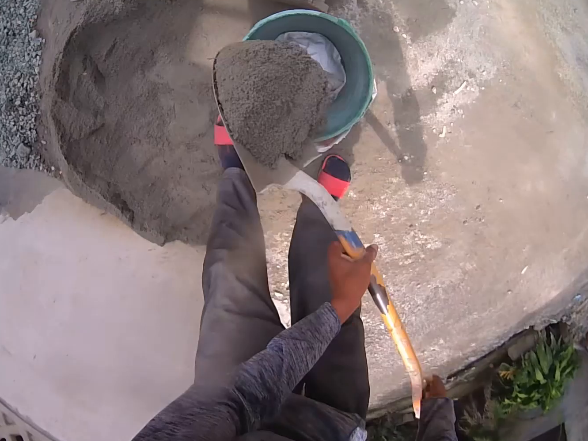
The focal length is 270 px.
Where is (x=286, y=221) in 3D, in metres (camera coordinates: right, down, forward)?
(-0.030, 0.006, 1.164)

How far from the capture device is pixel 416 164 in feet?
3.072

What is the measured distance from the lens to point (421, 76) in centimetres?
72.1

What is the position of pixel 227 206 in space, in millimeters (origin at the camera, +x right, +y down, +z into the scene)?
(-193, -42, 779)

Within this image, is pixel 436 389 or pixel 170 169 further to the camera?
pixel 170 169

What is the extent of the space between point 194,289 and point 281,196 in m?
0.509

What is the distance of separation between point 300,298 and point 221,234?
0.279 meters

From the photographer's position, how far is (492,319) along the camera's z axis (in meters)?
1.693

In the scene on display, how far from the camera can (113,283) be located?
0.839 metres

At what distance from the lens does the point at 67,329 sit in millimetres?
620

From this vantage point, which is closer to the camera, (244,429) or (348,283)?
(244,429)

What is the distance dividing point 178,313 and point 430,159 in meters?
1.097

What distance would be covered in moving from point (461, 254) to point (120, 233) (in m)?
1.646

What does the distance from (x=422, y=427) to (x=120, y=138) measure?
1.380 meters

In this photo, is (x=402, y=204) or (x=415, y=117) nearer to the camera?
(x=415, y=117)

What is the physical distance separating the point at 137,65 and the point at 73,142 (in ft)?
1.397

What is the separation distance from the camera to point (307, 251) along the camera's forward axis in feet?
2.511

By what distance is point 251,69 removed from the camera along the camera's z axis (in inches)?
13.97

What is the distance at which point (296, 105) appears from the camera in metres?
0.440

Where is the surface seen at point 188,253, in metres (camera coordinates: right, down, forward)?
(-0.457, 0.144, 1.122)

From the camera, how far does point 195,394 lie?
275 millimetres

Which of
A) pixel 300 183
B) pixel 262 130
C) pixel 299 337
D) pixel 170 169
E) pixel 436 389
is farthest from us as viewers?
pixel 170 169

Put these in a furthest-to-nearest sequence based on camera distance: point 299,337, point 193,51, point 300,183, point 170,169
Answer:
point 170,169 > point 193,51 > point 300,183 > point 299,337
